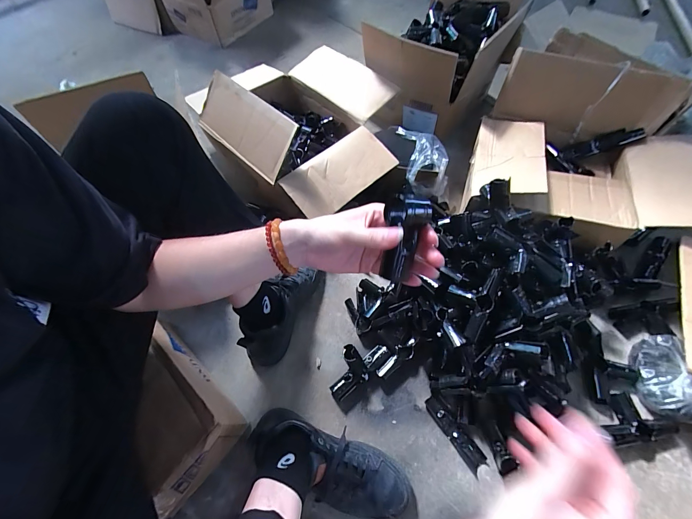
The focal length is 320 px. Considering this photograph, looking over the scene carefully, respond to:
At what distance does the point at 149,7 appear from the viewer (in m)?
1.512

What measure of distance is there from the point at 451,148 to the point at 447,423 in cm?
69.6

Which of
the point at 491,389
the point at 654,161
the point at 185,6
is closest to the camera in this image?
the point at 491,389

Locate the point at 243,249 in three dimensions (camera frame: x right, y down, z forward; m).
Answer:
(-0.117, -0.012, 0.366)

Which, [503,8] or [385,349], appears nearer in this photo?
[385,349]

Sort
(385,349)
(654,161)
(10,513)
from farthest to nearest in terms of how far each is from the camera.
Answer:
(654,161) → (385,349) → (10,513)

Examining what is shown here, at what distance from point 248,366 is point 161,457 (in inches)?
8.07

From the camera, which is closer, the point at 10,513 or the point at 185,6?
the point at 10,513

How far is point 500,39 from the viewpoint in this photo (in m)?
0.741

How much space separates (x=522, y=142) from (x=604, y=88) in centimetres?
18.8

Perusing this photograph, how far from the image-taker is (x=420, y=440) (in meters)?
0.568

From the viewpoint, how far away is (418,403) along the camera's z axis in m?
0.597

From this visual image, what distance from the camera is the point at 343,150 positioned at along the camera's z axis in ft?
2.457

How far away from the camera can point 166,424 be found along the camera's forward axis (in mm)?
497

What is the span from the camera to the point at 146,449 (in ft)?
1.529

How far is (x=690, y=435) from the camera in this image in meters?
0.573

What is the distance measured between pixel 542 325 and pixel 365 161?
0.484 meters

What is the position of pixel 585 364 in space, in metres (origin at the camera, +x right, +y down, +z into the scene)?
(0.454, 0.200, 0.608)

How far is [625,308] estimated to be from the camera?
2.181 feet

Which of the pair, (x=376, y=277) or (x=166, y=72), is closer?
(x=376, y=277)

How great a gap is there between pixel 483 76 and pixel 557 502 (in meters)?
0.928

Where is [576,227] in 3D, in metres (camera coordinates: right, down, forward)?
(0.476, -0.067, 0.660)

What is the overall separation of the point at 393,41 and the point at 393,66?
0.095 m
